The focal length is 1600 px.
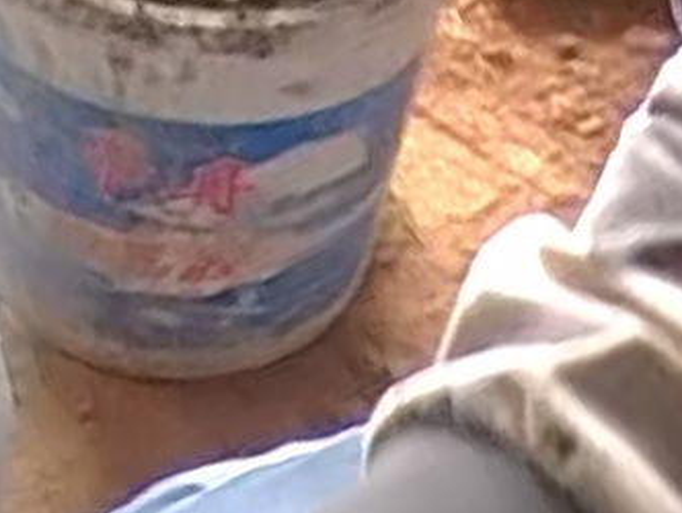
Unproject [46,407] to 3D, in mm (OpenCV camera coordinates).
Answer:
(-172, 88, 936)

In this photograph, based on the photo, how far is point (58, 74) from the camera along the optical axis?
77.3 centimetres

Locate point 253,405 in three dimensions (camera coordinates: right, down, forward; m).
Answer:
(-0.054, 0.092, 1.000)

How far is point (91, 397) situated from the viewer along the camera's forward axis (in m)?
0.949

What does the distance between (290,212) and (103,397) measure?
179mm

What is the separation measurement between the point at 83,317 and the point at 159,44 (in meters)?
0.241

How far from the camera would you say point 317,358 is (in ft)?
3.314

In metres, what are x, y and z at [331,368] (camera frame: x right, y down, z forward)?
(-0.006, 0.070, 1.015)

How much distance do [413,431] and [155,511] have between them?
6.08 inches

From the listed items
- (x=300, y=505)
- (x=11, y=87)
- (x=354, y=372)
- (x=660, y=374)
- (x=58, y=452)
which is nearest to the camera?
(x=660, y=374)

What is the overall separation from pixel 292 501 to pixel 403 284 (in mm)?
598

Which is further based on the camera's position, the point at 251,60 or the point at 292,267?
the point at 292,267

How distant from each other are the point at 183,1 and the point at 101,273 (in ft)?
0.743

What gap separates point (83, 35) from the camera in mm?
744

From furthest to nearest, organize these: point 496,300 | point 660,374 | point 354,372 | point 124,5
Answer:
1. point 354,372
2. point 124,5
3. point 496,300
4. point 660,374

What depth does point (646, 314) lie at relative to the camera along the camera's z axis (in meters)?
0.313

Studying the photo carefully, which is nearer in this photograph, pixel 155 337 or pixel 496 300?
pixel 496 300

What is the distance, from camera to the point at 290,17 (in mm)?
733

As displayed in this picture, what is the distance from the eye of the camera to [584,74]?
1.254 meters

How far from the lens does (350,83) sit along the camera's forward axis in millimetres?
797

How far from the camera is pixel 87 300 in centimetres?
91.4

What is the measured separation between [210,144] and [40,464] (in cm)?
22.7

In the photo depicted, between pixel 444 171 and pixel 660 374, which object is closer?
pixel 660 374
